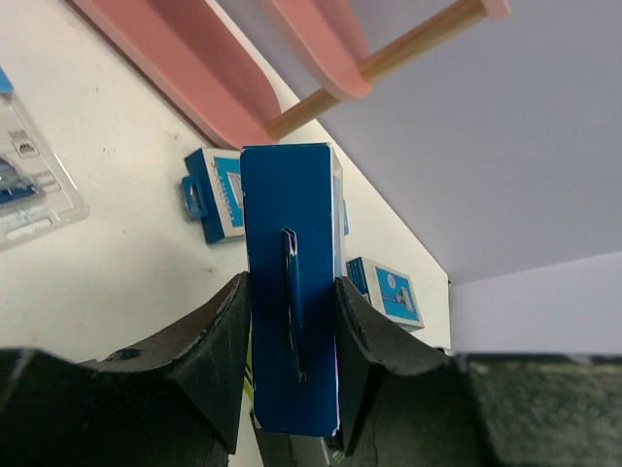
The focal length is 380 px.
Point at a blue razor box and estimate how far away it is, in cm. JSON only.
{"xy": [293, 189], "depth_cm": 14.2}
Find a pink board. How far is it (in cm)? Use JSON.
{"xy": [178, 41], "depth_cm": 47.5}
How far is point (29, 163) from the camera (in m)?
0.330
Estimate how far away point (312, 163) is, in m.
0.141
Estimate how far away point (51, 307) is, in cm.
31.6
